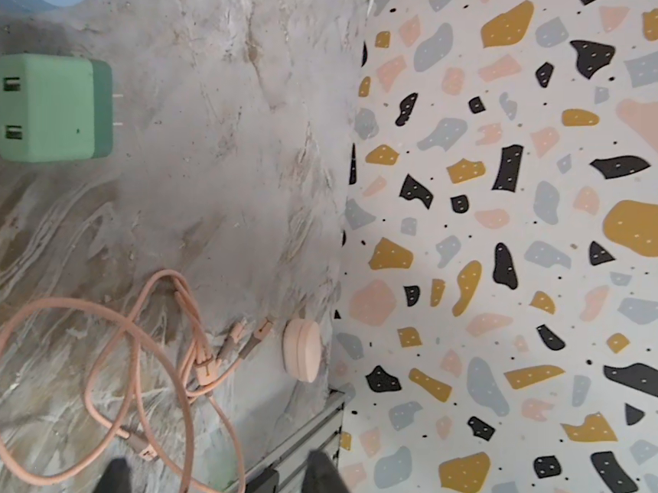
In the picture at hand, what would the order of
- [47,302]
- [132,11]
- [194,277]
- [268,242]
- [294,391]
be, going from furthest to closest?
[294,391], [268,242], [194,277], [132,11], [47,302]

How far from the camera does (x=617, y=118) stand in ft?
2.099

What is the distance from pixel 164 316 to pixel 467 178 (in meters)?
0.466

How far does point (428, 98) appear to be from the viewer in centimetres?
68.4

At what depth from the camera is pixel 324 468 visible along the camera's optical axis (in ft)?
0.315

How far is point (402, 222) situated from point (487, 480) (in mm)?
298

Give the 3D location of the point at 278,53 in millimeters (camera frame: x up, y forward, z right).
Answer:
(150, 417, -43)

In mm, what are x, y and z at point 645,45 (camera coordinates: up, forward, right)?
(207, 628, 329)

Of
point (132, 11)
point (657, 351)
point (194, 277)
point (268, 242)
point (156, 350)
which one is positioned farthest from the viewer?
point (657, 351)

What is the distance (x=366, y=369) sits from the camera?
72.1 centimetres

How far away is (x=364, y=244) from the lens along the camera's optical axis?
71.2 cm

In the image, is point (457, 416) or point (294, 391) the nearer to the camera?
point (294, 391)

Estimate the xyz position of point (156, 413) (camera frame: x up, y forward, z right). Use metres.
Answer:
(-0.100, 0.322, -0.111)

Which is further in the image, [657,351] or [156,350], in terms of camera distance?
[657,351]

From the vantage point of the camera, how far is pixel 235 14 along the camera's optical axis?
34.5cm

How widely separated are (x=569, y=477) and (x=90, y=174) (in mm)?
630

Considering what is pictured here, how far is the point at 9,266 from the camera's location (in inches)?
7.93

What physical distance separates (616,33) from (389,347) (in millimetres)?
423

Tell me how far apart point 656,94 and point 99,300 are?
2.029 ft

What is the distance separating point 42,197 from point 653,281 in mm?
631

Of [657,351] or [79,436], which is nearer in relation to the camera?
[79,436]

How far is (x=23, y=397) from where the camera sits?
0.220 meters

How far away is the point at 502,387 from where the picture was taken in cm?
68.3
